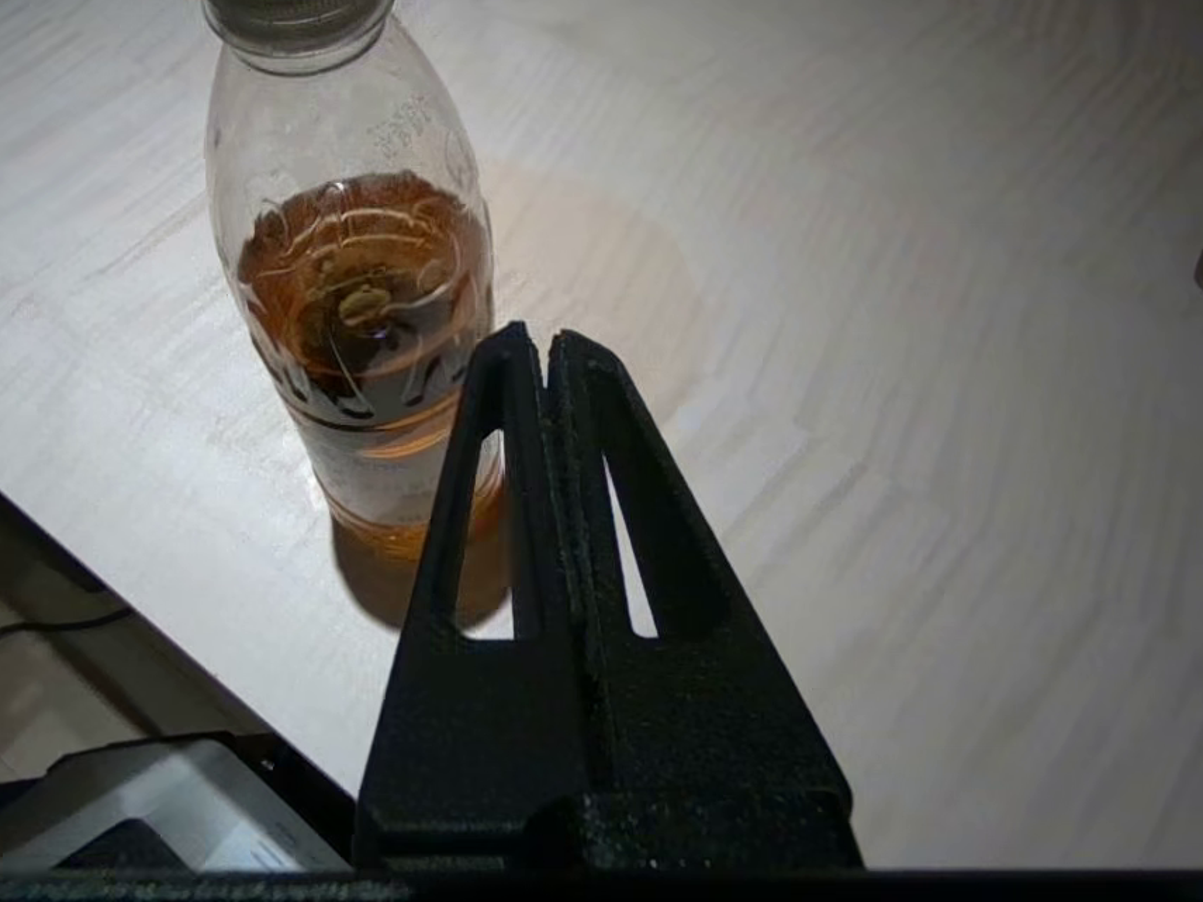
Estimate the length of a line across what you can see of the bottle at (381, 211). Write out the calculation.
Actual size: about 6.2 cm
Edge pixels: (214, 237), (481, 196)
Apparent size = sqrt((481 - 214)^2 + (237 - 196)^2) = 270 px
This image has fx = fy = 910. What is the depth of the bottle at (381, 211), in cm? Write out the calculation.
Depth = focal length * actual size / apparent size = 910 * 6.2 / 270 = 20.9 cm
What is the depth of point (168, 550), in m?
0.338
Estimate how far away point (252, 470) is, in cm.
35.1
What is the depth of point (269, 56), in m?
0.170
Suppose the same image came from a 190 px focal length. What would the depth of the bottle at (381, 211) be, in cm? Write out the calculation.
Depth = focal length * actual size / apparent size = 190 * 6.2 / 270 = 4.4 cm
